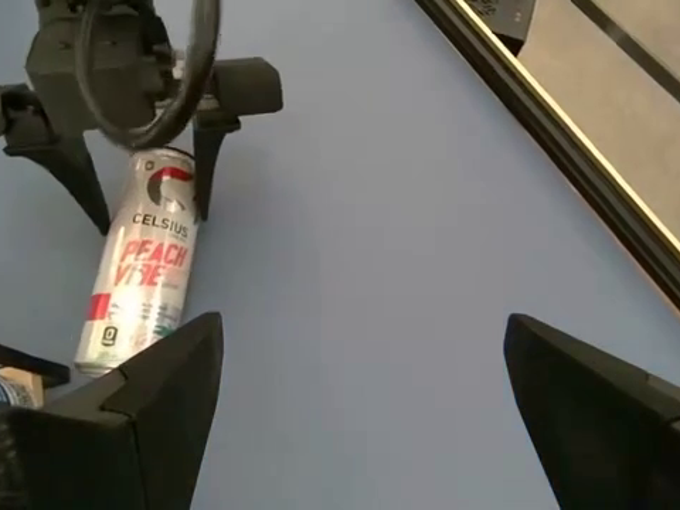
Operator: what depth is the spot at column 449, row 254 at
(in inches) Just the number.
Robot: 14.3
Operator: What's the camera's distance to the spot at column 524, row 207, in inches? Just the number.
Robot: 15.2
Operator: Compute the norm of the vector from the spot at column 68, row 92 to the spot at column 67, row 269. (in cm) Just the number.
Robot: 15.2
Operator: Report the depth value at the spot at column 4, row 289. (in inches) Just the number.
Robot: 12.6
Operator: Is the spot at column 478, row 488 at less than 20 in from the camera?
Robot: Yep
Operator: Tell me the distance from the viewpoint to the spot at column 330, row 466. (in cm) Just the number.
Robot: 29.8
